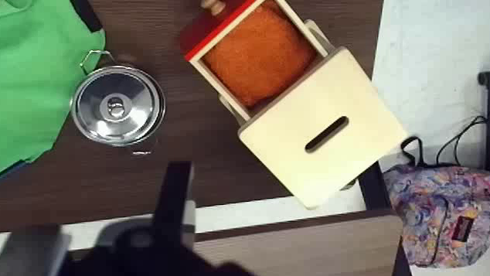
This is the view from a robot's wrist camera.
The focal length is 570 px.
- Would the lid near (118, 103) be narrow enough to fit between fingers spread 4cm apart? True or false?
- False.
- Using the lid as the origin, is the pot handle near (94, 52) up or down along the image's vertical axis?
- Up.
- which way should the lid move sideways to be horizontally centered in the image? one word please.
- Right.
